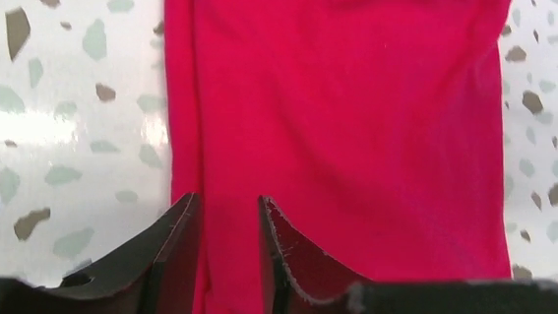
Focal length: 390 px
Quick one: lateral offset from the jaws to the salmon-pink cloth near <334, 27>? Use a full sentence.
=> Measured left/right from the fingertips, the salmon-pink cloth near <334, 27> sits 6 cm right.
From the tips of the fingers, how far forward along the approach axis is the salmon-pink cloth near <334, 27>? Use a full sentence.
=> The along-axis distance from the fingertips to the salmon-pink cloth near <334, 27> works out to 13 cm.
